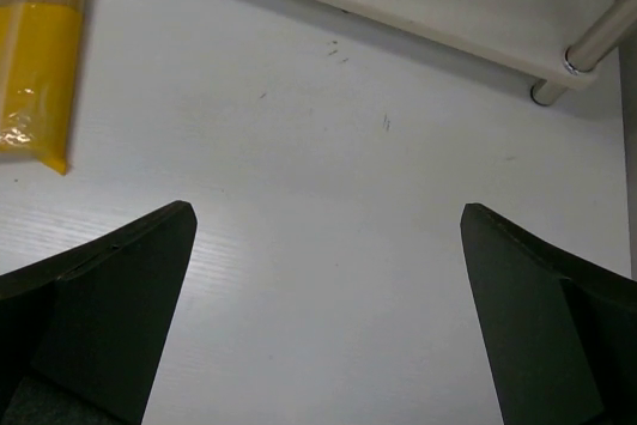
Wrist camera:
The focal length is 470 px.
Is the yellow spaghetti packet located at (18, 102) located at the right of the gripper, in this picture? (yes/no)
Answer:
no
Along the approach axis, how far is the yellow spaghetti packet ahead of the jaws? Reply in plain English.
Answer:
About 203 mm.
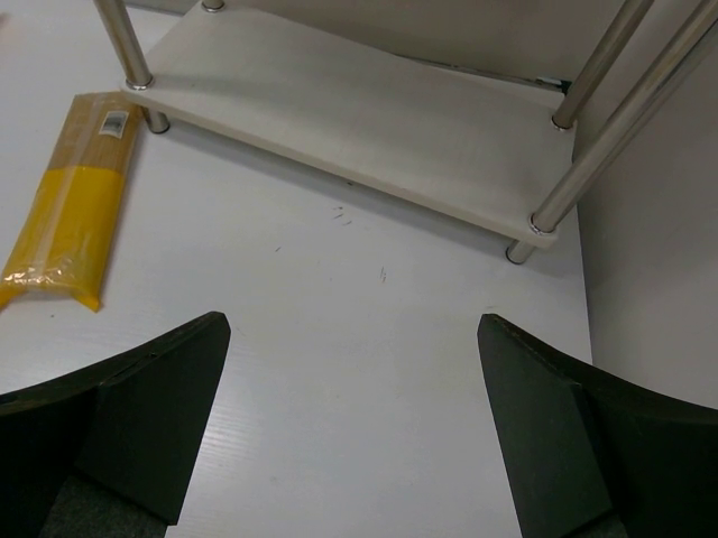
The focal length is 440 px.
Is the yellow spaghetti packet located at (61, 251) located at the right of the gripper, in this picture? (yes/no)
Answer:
no
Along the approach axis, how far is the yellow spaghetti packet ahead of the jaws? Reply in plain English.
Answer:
About 199 mm.
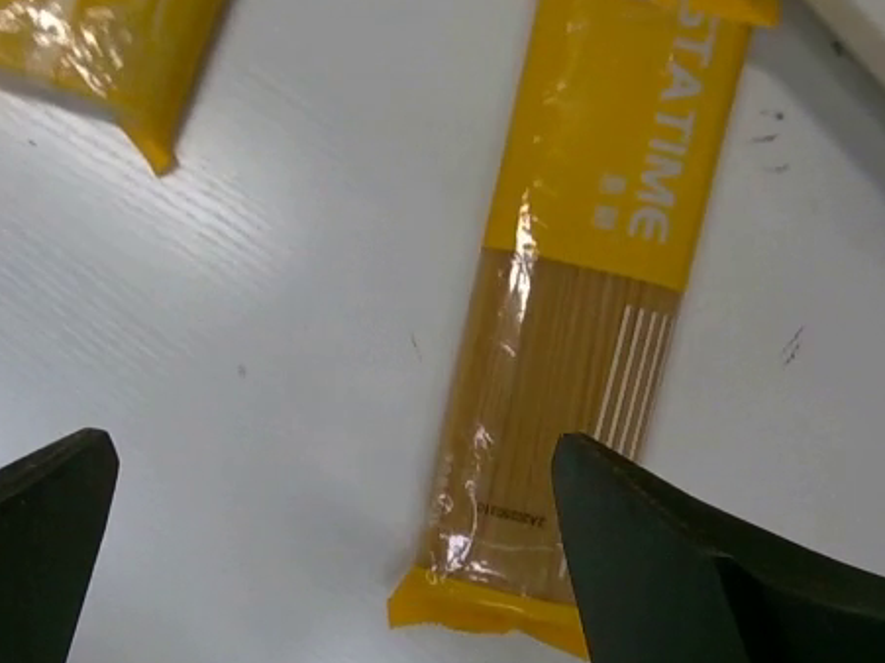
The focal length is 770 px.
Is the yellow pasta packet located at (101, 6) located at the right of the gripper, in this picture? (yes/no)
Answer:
no
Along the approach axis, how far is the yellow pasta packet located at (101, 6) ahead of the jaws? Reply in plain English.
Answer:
About 202 mm.
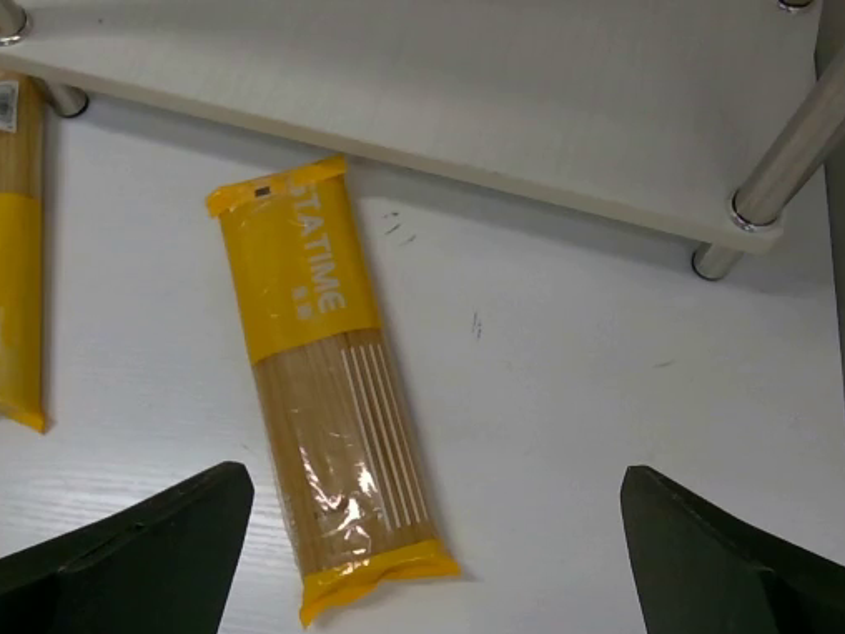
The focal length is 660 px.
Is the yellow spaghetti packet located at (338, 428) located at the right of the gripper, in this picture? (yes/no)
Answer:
no
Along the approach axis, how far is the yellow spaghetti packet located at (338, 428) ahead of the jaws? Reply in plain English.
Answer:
About 142 mm.
